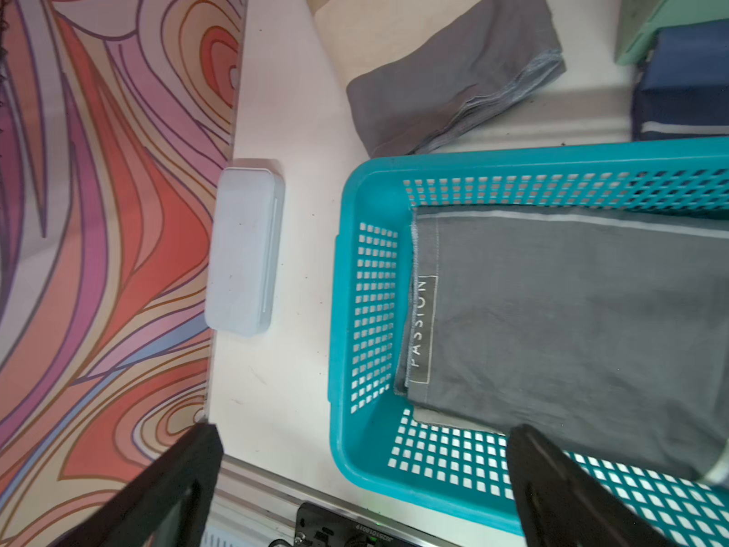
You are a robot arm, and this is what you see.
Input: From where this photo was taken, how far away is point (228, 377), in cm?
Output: 43.3cm.
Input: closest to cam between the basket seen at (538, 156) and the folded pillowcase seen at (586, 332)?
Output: The basket.
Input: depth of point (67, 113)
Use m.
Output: 0.298m.
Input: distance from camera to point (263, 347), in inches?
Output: 16.4in.
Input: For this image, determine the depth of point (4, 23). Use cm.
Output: 25.5cm.
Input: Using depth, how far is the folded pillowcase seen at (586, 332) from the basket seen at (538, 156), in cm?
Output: 16.2cm.
